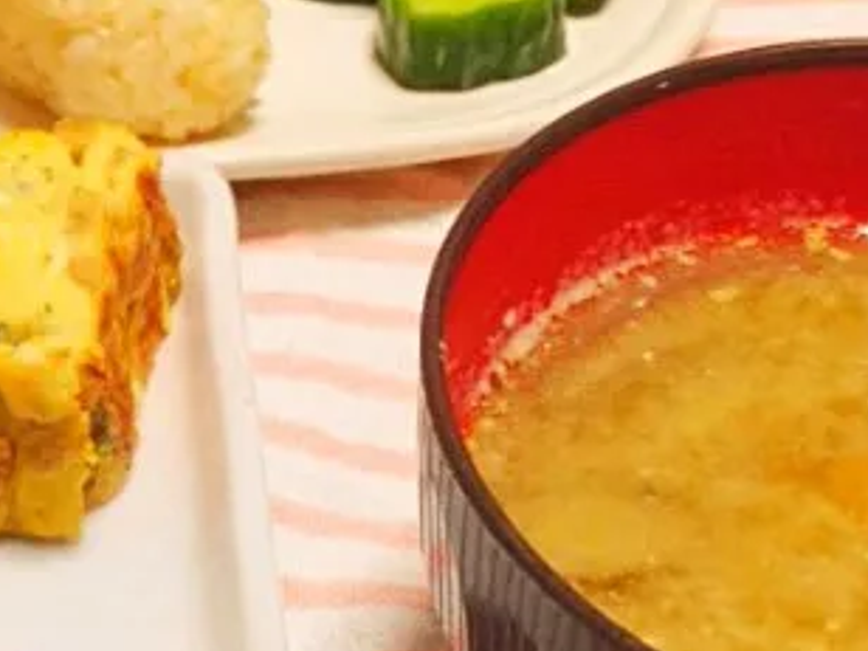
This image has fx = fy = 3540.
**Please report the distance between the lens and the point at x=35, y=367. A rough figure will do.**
418 millimeters.

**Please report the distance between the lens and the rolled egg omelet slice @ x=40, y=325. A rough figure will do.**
421 millimeters.

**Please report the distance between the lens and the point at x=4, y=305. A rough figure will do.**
423 millimeters.

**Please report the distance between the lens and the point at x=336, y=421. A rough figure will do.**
460 millimeters.

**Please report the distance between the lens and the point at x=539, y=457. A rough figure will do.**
381 millimeters.

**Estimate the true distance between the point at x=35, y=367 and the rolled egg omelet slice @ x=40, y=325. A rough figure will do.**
6 millimeters.

